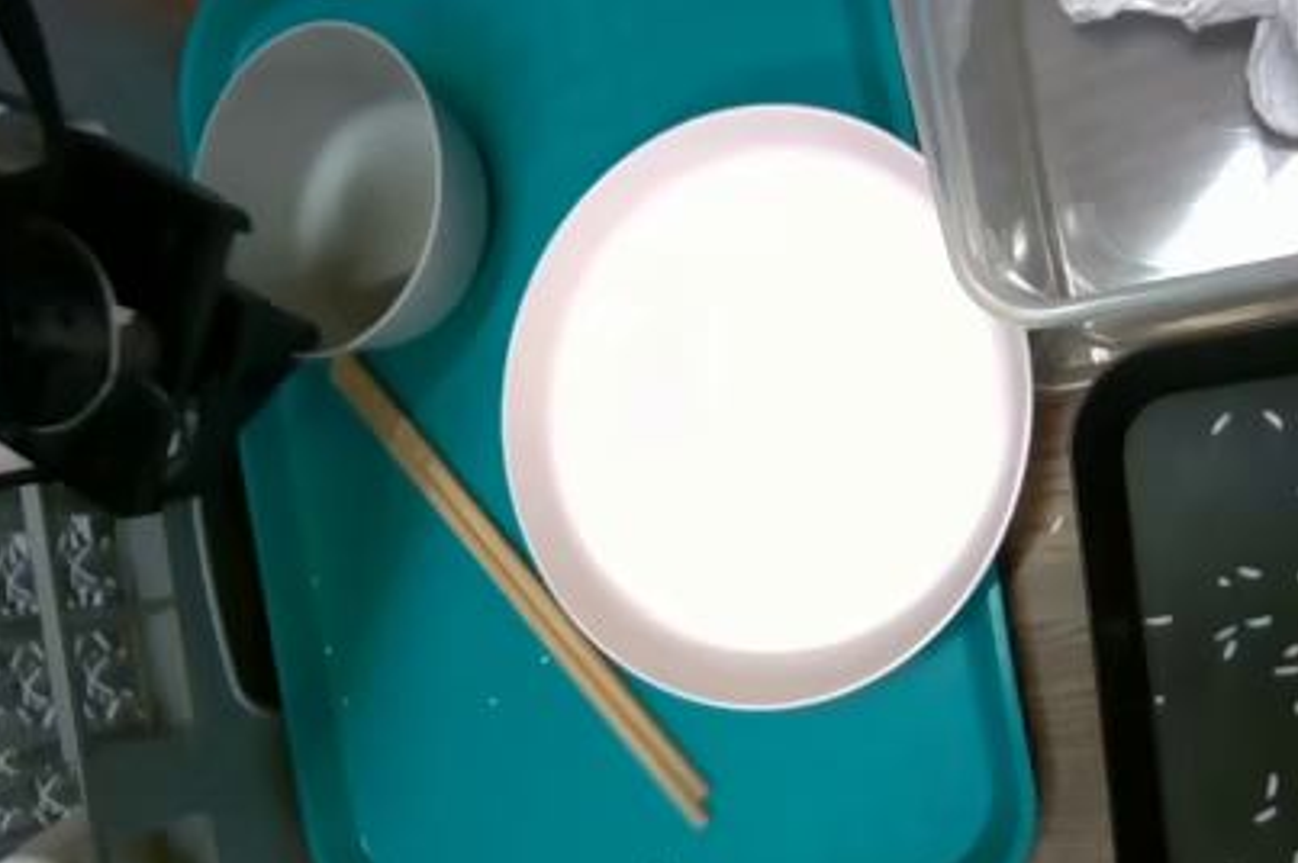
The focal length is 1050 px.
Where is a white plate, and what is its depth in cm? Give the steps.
Location: (771, 388)
Opposite edges: (615, 168), (900, 658)
Size in pixels = sqrt((900 - 615)^2 + (658 - 168)^2) = 567 px
Physical size ≈ 18.7 cm
Depth = focal length * physical size / size in pixels = 1050 * 18.7 / 567 = 34.6 cm
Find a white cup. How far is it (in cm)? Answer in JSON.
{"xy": [336, 156], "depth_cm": 42.5}
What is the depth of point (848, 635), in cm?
34.0
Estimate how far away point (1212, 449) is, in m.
0.290
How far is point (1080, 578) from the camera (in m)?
0.309
